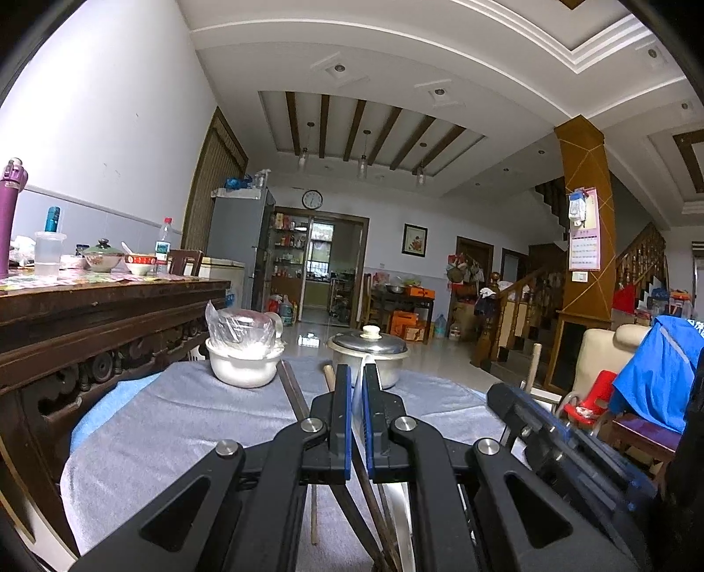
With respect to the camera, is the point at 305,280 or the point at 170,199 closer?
the point at 170,199

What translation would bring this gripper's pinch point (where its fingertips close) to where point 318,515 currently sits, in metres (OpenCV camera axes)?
(-0.036, 0.203, 0.099)

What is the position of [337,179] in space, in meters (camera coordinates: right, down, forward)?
(-0.260, -2.309, 4.714)

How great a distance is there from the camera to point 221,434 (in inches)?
13.70

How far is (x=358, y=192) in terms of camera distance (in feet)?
15.80

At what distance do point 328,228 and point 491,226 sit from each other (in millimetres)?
3515

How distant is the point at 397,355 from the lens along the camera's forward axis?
0.63 meters

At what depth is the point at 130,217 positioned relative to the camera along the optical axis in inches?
53.21

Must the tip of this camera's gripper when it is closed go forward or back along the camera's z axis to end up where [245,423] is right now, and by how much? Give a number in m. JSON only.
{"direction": "forward", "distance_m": 0.268}

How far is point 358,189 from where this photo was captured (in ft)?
15.79

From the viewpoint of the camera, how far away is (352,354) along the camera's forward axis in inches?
24.07

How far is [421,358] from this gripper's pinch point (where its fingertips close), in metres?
3.38

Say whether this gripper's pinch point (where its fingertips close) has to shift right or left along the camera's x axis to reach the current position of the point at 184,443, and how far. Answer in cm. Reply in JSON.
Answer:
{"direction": "left", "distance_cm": 24.2}

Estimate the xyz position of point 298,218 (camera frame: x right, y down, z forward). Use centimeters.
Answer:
(-98.3, -155.7, 483.1)

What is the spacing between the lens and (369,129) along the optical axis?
2.99 metres

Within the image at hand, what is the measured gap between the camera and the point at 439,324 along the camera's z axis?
504.7 cm

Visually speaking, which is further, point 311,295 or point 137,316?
point 311,295

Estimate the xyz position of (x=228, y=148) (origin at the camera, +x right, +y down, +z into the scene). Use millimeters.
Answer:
(-1609, -1997, 2846)

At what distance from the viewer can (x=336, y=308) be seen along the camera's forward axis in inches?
205.07

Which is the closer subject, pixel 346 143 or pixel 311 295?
pixel 346 143

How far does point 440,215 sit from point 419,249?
0.87m

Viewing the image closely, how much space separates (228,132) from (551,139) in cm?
402.7

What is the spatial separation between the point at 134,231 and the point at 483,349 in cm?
389.0

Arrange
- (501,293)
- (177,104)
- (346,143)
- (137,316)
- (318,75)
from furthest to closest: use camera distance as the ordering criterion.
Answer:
1. (346,143)
2. (501,293)
3. (318,75)
4. (177,104)
5. (137,316)

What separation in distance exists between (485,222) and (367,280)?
9.702 ft

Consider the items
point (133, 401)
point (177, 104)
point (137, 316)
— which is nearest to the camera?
point (133, 401)

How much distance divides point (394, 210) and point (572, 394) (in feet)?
14.44
